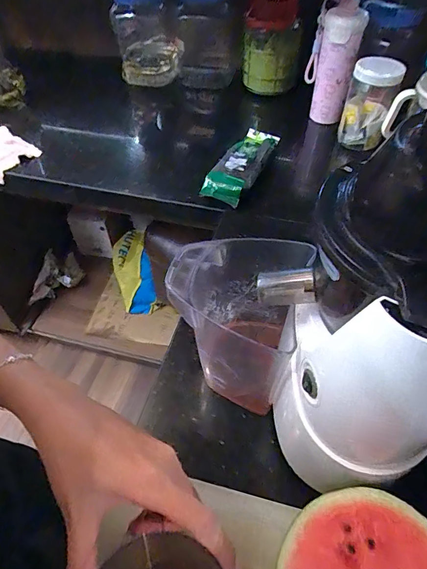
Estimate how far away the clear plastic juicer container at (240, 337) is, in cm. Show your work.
Opposite edges: (257, 238), (257, 414)
Actual size ≈ 20.2 cm
Size in pixels = 414 - 238 = 176 px
Focal length ≈ 380 px
Distance = focal length × actual size / size in pixels = 380 × 20.2 / 176 = 43.6 cm
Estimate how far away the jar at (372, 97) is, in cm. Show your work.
Opposite edges: (384, 57), (353, 149)
Actual size ≈ 20.8 cm
Size in pixels = √((384 - 353)² + (149 - 57)²) = 97 px
Distance = focal length × actual size / size in pixels = 380 × 20.8 / 97 = 81.5 cm
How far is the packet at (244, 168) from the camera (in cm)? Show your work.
Opposite edges: (263, 132), (215, 199)
Actual size ≈ 15.8 cm
Size in pixels = √((263 - 215)² + (199 - 132)²) = 82 px
Distance = focal length × actual size / size in pixels = 380 × 15.8 / 82 = 73.2 cm
